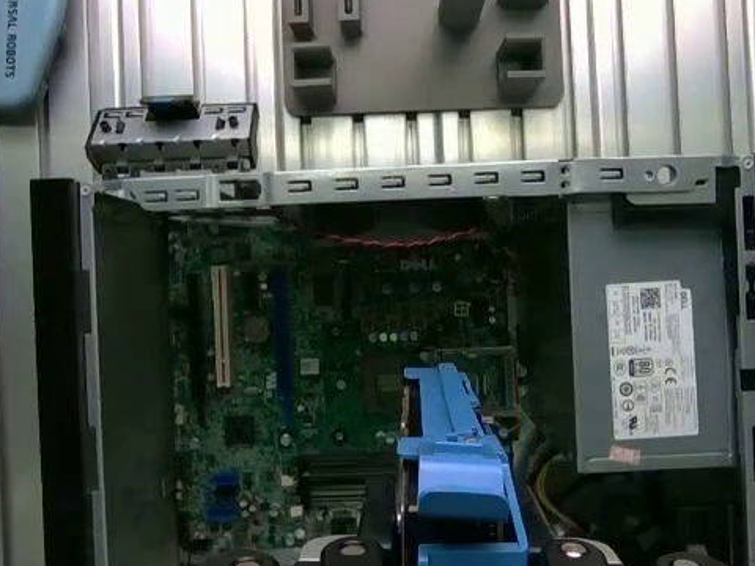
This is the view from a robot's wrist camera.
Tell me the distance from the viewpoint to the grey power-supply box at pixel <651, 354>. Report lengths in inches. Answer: 12.2 inches.
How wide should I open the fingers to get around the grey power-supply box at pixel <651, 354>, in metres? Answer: 0.077 metres.
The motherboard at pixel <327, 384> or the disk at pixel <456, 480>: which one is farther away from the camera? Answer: The motherboard.
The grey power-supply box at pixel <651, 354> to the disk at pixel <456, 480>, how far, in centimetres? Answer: 21.3 centimetres.
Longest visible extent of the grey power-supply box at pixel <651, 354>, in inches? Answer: 4.8 inches.
